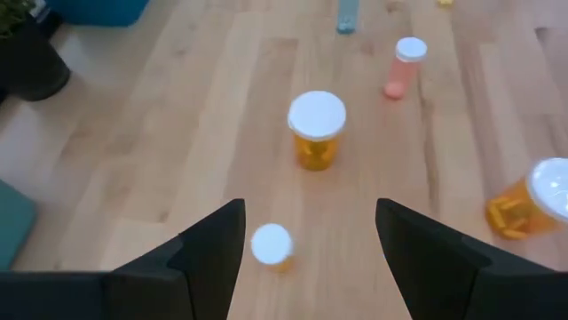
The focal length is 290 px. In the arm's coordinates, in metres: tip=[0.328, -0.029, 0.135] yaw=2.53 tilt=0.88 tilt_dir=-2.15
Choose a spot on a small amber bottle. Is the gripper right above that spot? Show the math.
Small amber bottle: at (272, 246)
Spot straight below the gripper: (306, 275)
Error right in the image ≈ -0.023 m
Error up in the image ≈ 0.008 m
Image right, in the arm's axes = (cos(yaw), sin(yaw)) = (cos(2.53), sin(2.53)) = (-0.819, 0.574)
Image up, in the arm's axes = (-sin(yaw), cos(yaw)) = (-0.574, -0.819)
Move = error right * image right + error up * image up = -0.023 * (-0.819, 0.574) + 0.008 * (-0.574, -0.819) = (0.014, -0.020) m
Goal = tip + move = (0.328, -0.029) + (0.014, -0.020) = (0.342, -0.049) m
Length of the move = sqrt(0.014^2 + (-0.020)^2) = 0.024 m
Lined up (within 0.02 m)? 0.024 >= 0.02, so no
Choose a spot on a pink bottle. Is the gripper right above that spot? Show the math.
Pink bottle: at (401, 66)
Spot straight below the gripper: (306, 275)
Error right in the image ≈ 0.093 m
Error up in the image ≈ 0.174 m
Image right, in the arm's axes = (cos(yaw), sin(yaw)) = (cos(2.53), sin(2.53)) = (-0.819, 0.574)
Image up, in the arm's axes = (-sin(yaw), cos(yaw)) = (-0.574, -0.819)
Move = error right * image right + error up * image up = 0.093 * (-0.819, 0.574) + 0.174 * (-0.574, -0.819) = (-0.176, -0.089) m
Goal = tip + move = (0.328, -0.029) + (-0.176, -0.089) = (0.152, -0.118) m
Length of the move = sqrt((-0.176)^2 + (-0.089)^2) = 0.197 m
Lined up (within 0.02 m)? 0.197 >= 0.02, so no
